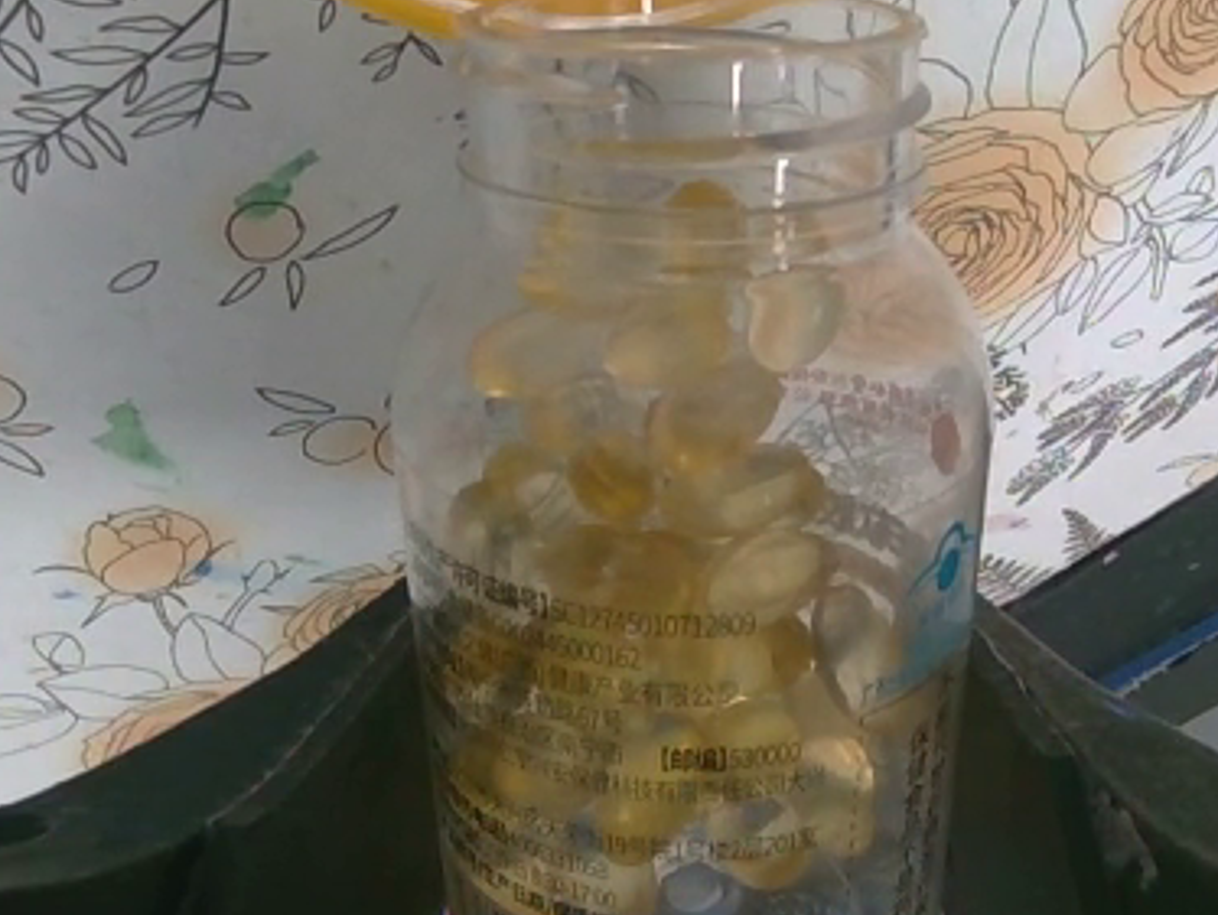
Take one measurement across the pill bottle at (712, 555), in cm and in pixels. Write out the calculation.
Physical size ≈ 4.7 cm
Edge pixels: (411, 555), (975, 555)
Size in the image = 975 - 411 = 564 px
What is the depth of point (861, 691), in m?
0.102
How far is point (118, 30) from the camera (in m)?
0.114
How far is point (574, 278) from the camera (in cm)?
9.3
